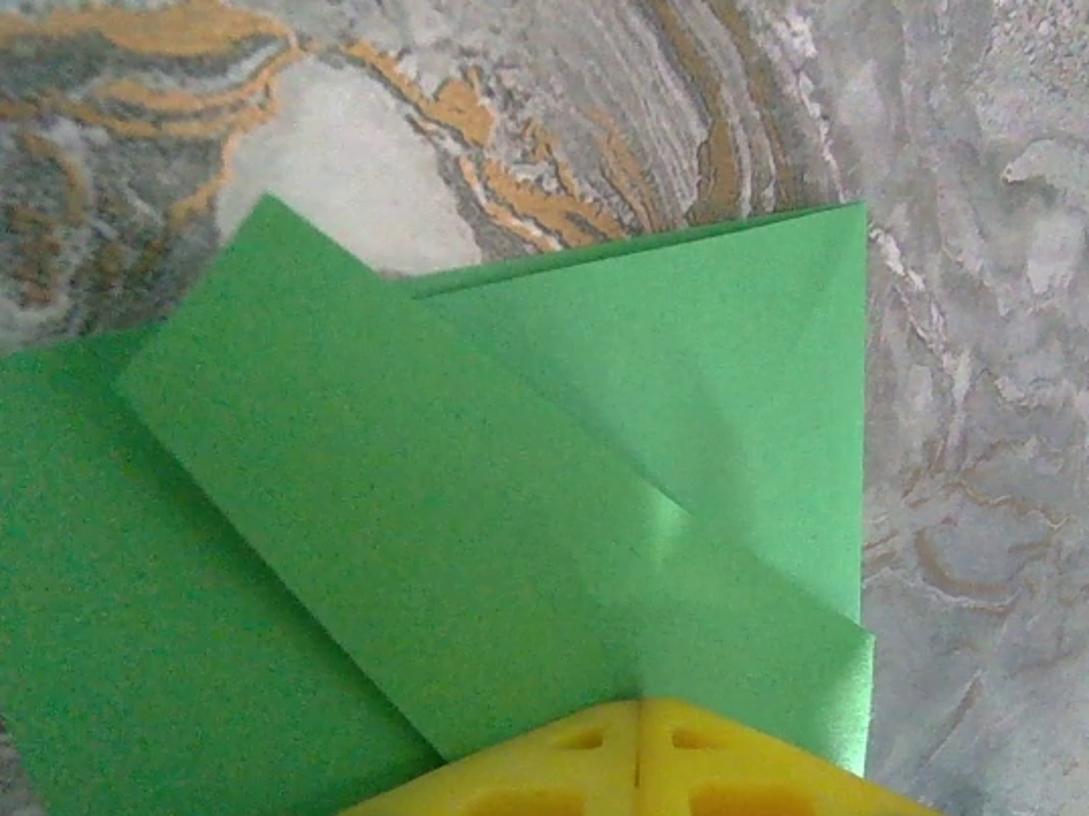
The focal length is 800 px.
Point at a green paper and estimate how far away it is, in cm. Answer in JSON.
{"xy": [513, 582], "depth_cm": 7.6}
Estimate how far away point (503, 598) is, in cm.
7.6
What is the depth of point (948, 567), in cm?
14.3
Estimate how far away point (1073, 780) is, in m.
0.22
